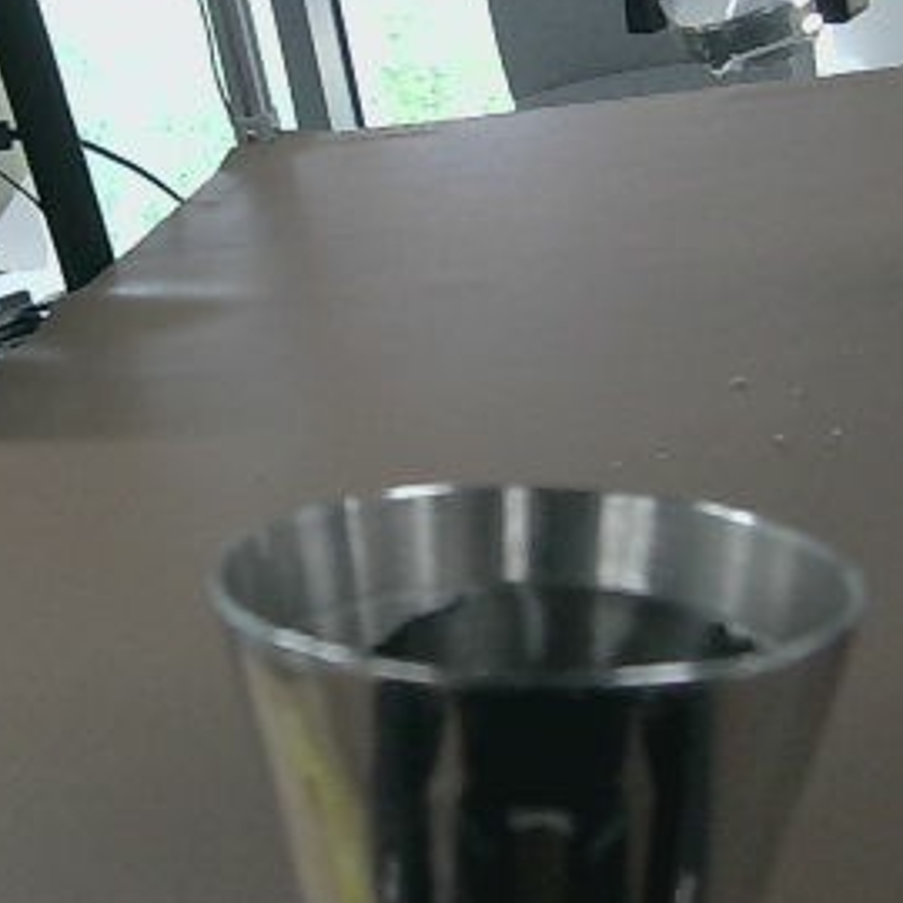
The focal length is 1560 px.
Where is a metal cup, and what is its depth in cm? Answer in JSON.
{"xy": [540, 707], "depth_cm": 9.7}
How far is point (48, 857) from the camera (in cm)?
50.9
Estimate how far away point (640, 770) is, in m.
0.100
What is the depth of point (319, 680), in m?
0.103
